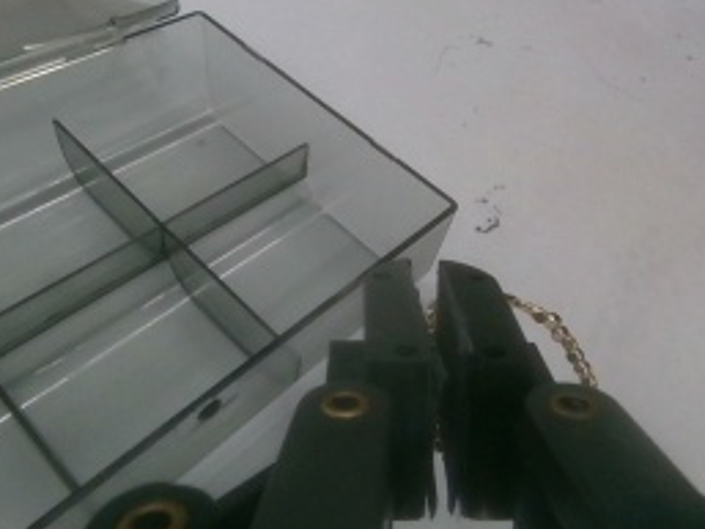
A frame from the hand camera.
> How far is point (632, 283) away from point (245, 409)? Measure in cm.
It's about 15.6 cm.
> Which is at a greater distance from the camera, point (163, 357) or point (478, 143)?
Looks like point (478, 143).
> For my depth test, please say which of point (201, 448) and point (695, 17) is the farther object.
Point (695, 17), by depth.
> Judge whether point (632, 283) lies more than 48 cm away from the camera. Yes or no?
No.
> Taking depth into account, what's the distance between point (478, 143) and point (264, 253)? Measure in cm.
It comes to 11.3 cm.
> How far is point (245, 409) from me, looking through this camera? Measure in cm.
Roughly 15.4 cm from the viewpoint.
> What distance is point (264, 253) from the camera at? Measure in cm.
Depth: 20.8 cm.
